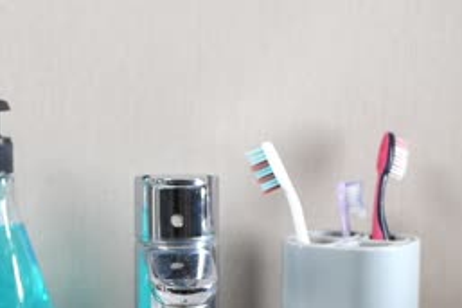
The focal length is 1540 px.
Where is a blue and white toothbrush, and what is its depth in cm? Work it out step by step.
Pixel: (277, 181)
Edges: (257, 148), (308, 244)
Size in the image = √((308 − 257)² + (244 − 148)²) = 109 px
Physical size ≈ 6.0 cm
Depth = focal length × physical size ÷ size in the image = 1540 × 6.0 ÷ 109 = 84.8 cm
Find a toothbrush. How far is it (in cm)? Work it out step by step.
Pixel: (387, 170)
Edges: (376, 238), (394, 135)
Size in the image = √((394 − 376)² + (238 − 135)²) = 105 px
Physical size ≈ 5.9 cm
Depth = focal length × physical size ÷ size in the image = 1540 × 5.9 ÷ 105 = 86.5 cm
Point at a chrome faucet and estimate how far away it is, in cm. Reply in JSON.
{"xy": [175, 303], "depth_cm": 83.5}
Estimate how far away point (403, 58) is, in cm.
91.1
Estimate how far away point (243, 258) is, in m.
0.922
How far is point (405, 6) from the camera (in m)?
0.907
